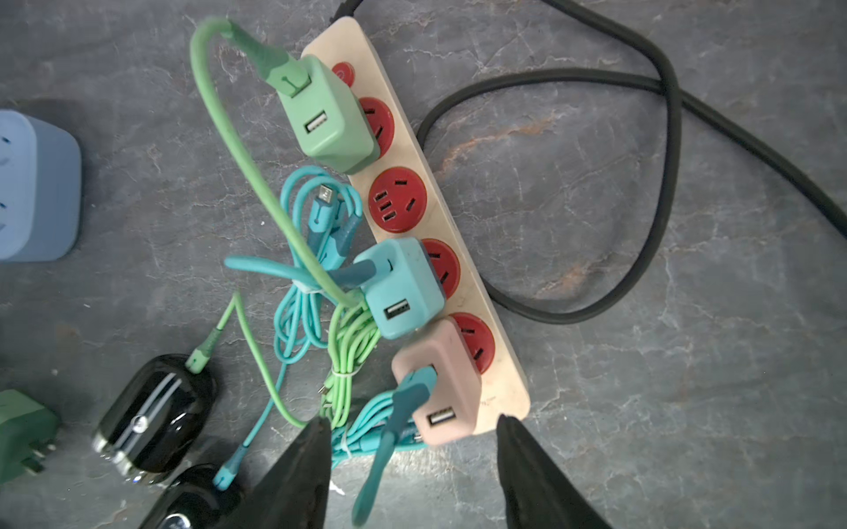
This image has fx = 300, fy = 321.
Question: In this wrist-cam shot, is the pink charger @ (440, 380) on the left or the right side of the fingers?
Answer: right

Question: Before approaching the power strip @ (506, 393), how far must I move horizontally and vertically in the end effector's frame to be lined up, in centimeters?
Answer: 5.2 centimeters to the right / 5.0 centimeters down

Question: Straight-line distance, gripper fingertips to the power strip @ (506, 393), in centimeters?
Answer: 9.2 centimeters

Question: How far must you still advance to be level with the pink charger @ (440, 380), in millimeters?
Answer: 28 millimeters

